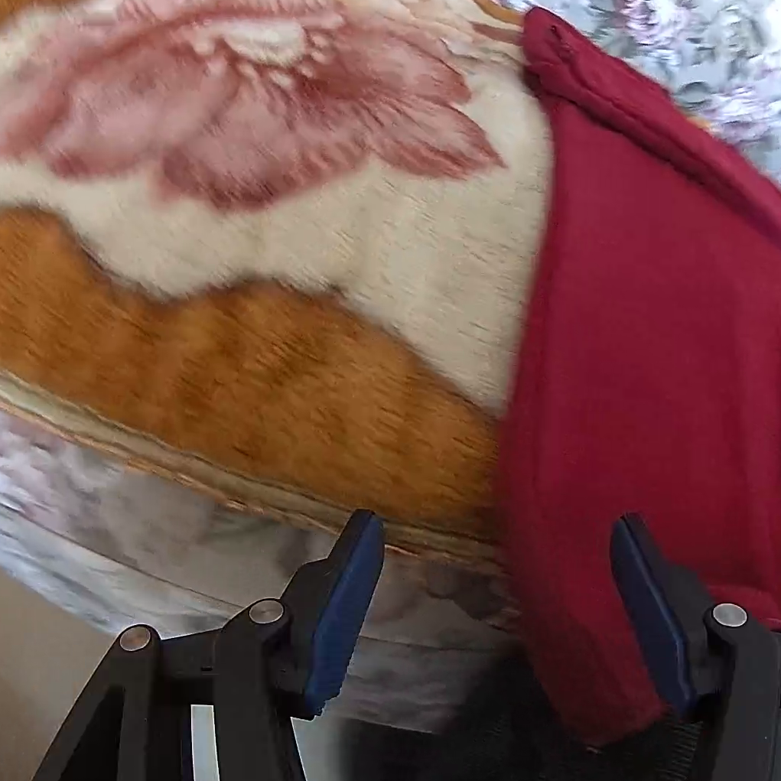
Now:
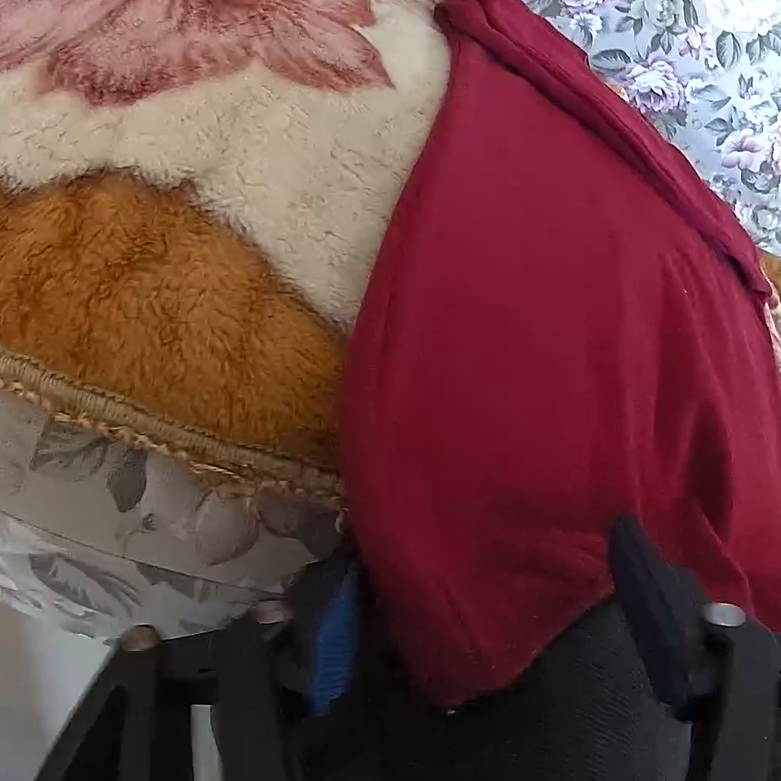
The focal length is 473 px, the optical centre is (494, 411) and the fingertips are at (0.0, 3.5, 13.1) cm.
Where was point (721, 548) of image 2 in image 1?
out of view
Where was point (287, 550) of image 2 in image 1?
[441, 609]
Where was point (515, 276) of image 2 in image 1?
[647, 346]
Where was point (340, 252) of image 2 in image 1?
[485, 342]
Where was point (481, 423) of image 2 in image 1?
[630, 490]
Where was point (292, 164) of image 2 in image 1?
[428, 259]
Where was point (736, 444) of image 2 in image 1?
out of view
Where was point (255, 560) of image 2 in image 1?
[413, 619]
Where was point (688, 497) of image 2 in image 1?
out of view
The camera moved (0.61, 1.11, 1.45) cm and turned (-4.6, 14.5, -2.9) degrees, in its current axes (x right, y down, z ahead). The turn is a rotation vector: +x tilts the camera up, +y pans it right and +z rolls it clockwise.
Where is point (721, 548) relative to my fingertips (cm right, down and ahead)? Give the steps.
Same point in image 1: out of view, so can't triangulate
Estimated depth ≈ 18.2 cm
Right of the camera ≈ 9.8 cm
Down from the camera ≈ 5.9 cm
From the fingertips = (right, down, depth) - fingertips = (9.8, 5.9, 18.2) - (0.0, 3.5, 13.1) = (9.8, 2.4, 5.1) cm
Between the fingers? no
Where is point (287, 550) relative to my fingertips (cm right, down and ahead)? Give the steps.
Same point in image 1: (441, 609)
Lens distortion: too large to triangulate
Estimated depth ≈ 13.3 cm
Right of the camera ≈ -6.5 cm
Down from the camera ≈ 4.3 cm
From the fingertips = (right, down, depth) - fingertips = (-6.5, 4.3, 13.3) - (0.0, 3.5, 13.1) = (-6.5, 0.8, 0.2) cm
Between the fingers? no
